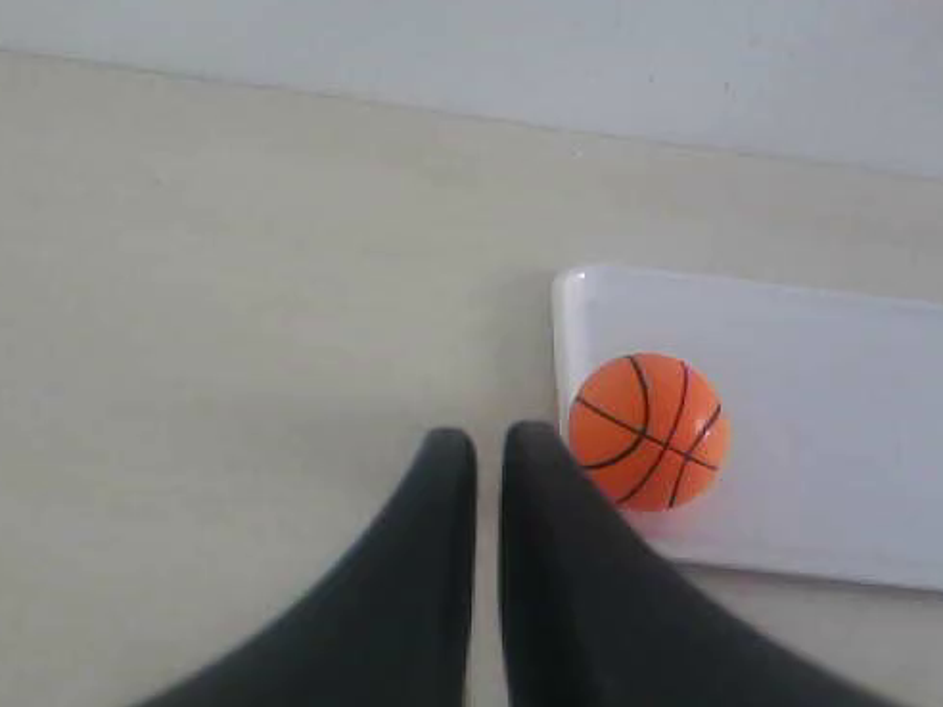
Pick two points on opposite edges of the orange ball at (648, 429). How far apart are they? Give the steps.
Physical size ~ 5.9 cm
Edge pixels: (592, 373), (706, 486)
Size in the image = sqrt((706 - 592)**2 + (486 - 373)**2) = 161 px
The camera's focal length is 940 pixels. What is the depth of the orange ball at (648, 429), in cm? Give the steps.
Depth = focal length * physical size / size in the image = 940 * 5.9 / 161 = 34.4 cm
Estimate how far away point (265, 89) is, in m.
0.694
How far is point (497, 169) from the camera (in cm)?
62.8
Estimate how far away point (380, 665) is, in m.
0.065
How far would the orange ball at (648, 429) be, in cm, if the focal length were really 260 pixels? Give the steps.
Depth = focal length * physical size / size in the image = 260 * 5.9 / 161 = 9.5 cm
